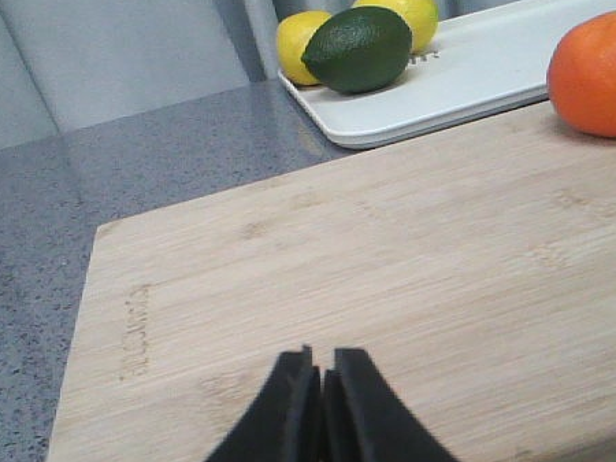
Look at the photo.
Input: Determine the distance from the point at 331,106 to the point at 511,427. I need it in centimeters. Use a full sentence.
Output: A straight line from the point at 331,106 to the point at 511,427 would be 37.5 cm long.
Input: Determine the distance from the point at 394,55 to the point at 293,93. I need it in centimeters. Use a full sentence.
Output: A straight line from the point at 394,55 to the point at 293,93 would be 9.1 cm long.
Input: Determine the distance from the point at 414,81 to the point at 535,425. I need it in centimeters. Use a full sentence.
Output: A straight line from the point at 414,81 to the point at 535,425 would be 39.9 cm long.
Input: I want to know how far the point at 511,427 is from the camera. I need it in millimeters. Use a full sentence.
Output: Looking through the camera, the point at 511,427 is about 175 mm away.
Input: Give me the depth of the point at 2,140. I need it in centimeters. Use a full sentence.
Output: The estimated depth of the point at 2,140 from the camera is 63.5 cm.
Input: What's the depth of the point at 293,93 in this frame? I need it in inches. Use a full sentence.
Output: The point at 293,93 appears at a camera distance of 21.6 in.
